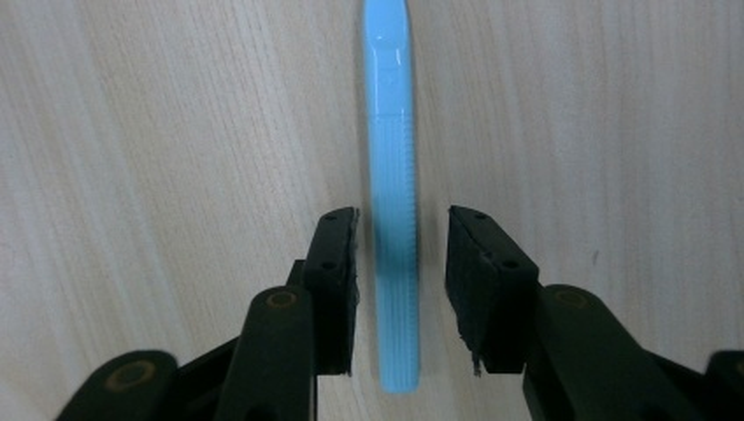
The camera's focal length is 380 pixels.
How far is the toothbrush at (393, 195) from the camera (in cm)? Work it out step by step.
Physical size: about 1.2 cm
Endpoints: (372, 197), (414, 195)
Size in pixels = sqrt((414 - 372)^2 + (197 - 195)^2) = 42 px
Distance from the camera = focal length * physical size / size in pixels = 380 * 1.2 / 42 = 10.9 cm
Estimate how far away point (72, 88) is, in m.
0.110
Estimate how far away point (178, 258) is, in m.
0.119
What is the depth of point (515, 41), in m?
0.106
